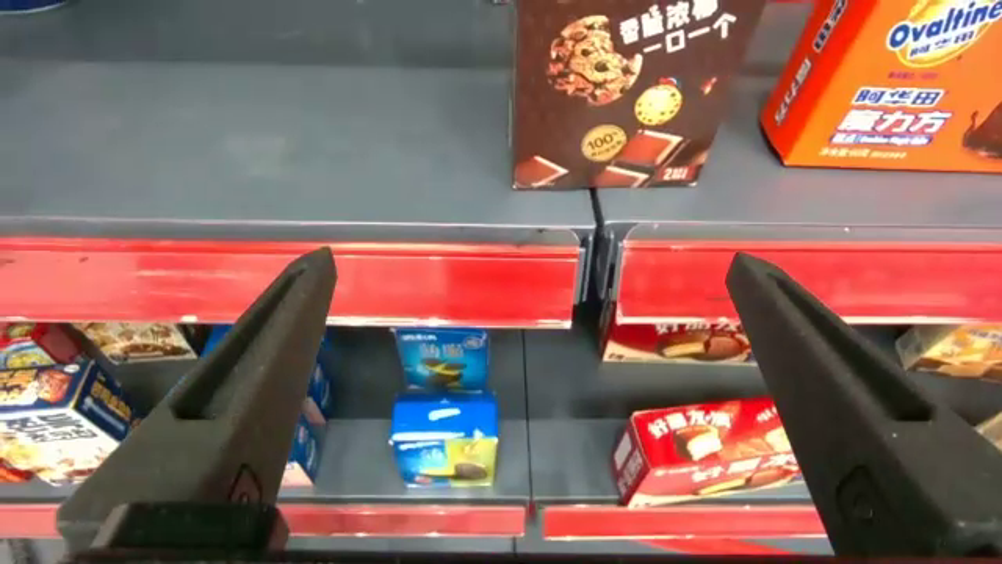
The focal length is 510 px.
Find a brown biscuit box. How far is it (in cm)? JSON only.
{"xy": [636, 86], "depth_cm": 19.3}
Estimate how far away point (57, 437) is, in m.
0.434
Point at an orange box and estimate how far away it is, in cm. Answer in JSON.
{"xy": [893, 79], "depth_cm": 20.2}
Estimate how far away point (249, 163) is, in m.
0.247
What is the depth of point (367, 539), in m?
0.512
